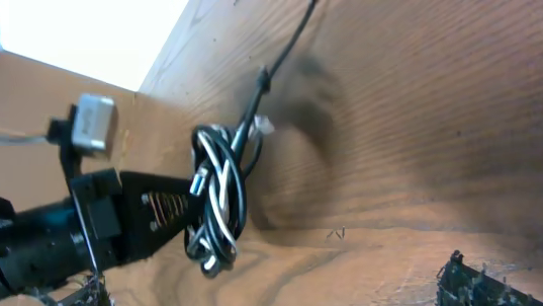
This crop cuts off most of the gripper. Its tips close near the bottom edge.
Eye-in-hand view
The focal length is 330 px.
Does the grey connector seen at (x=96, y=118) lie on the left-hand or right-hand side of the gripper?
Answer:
Left
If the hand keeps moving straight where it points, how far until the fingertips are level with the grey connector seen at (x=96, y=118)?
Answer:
165 millimetres
